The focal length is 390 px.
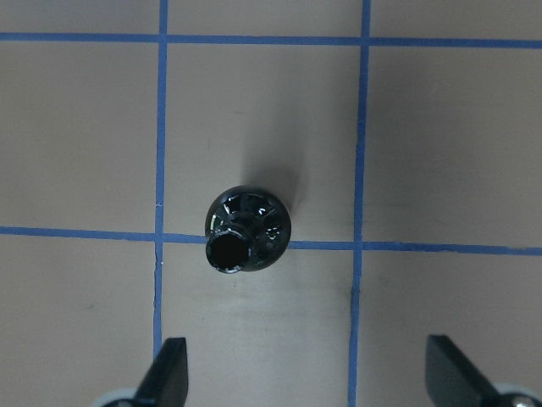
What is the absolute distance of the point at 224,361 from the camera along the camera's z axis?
1.585ft

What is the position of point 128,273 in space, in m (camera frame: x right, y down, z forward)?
(-0.181, 0.087, 0.483)

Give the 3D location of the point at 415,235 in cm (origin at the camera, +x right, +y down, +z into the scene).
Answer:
(16.7, 3.9, 46.5)

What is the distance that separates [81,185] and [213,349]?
25.9 centimetres

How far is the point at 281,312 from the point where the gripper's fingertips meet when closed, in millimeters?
325

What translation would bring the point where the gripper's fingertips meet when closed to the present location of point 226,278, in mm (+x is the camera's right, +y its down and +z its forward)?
(-71, 34, 318)

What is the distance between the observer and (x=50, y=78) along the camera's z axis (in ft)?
1.56

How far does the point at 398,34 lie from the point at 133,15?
313mm

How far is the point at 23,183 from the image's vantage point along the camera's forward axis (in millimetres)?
483

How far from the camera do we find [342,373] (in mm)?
478

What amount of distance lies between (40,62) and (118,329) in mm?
341

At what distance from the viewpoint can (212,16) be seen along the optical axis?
462 mm

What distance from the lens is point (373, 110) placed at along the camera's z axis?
460mm

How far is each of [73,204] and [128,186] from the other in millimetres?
73

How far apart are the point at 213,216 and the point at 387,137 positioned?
24.7 centimetres

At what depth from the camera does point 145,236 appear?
0.48 metres

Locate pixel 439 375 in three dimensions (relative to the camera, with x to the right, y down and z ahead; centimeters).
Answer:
(5.7, 5.9, 13.5)

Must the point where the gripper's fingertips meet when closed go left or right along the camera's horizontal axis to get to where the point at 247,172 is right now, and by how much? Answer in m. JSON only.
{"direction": "left", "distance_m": 0.044}

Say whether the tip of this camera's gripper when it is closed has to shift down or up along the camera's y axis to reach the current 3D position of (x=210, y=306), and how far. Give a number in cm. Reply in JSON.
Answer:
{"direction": "down", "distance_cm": 6.9}

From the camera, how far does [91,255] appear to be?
0.48 m

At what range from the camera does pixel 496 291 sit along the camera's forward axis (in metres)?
0.47

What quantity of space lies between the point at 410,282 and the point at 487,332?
110 millimetres
